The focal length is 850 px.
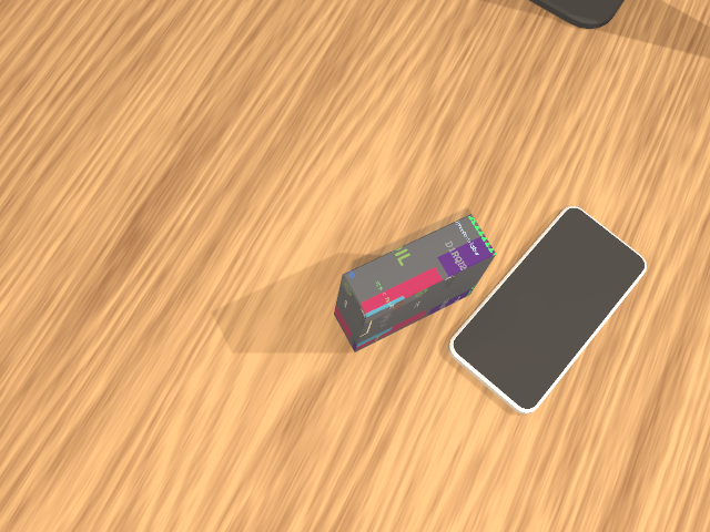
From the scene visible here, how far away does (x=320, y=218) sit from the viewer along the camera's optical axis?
1.925ft

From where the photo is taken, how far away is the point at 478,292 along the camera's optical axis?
577mm

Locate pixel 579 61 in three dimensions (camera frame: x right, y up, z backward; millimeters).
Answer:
(172, 157, -655)

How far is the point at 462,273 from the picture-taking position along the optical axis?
50.7 centimetres

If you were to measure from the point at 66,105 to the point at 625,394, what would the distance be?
16.95 inches

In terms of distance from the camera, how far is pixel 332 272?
0.573 meters

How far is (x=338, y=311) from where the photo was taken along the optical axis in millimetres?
544

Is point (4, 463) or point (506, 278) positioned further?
point (506, 278)

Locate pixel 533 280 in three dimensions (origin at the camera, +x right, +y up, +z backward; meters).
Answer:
(0.120, -0.010, -0.575)

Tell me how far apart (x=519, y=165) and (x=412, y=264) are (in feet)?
0.531

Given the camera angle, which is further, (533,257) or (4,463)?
(533,257)

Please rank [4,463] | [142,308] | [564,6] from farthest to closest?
[564,6] → [142,308] → [4,463]

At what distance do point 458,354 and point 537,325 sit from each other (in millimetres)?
58

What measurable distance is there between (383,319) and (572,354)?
5.38 inches

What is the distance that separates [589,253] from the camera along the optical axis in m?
0.587

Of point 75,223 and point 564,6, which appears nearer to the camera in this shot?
point 75,223

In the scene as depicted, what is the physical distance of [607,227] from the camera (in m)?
0.605

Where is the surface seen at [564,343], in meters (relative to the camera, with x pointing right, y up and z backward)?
(0.137, -0.051, -0.561)

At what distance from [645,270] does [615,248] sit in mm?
25

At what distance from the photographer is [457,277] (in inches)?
20.13

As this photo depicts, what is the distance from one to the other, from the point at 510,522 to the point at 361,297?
0.559 feet

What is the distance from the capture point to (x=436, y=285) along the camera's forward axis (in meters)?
0.502

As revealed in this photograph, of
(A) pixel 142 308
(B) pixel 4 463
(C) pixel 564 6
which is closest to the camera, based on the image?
(B) pixel 4 463
